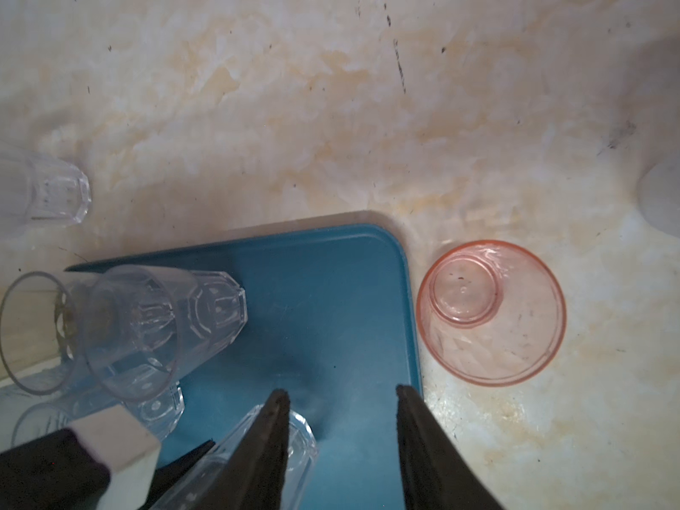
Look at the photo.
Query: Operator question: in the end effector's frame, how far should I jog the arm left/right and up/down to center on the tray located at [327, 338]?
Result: left by 1.2 cm; down by 9.0 cm
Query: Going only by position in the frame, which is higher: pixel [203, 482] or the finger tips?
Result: the finger tips
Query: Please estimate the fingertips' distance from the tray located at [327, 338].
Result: 15.9 cm
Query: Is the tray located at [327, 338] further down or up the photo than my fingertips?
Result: up
